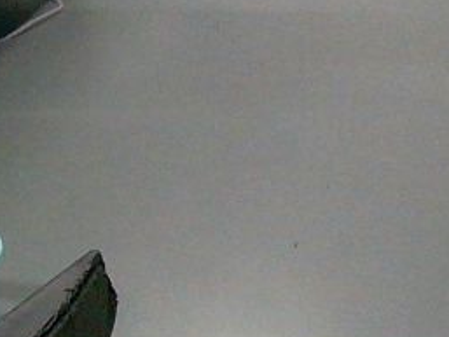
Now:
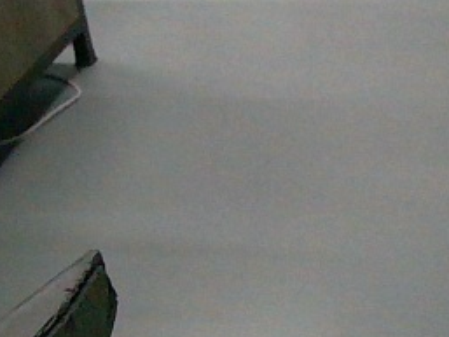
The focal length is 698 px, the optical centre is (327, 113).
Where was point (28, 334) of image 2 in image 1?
on the gripper
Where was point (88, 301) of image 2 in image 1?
on the gripper
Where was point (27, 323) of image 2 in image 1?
on the gripper
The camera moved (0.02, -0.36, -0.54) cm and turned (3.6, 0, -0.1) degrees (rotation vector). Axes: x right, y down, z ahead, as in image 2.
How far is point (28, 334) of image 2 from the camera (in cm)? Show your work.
Match in image 1: it moves with the camera, so can't triangulate
Depth by eye ≈ 7.9 cm
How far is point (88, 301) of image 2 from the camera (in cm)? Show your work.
Match in image 1: it moves with the camera, so can't triangulate
Depth by eye ≈ 8.9 cm
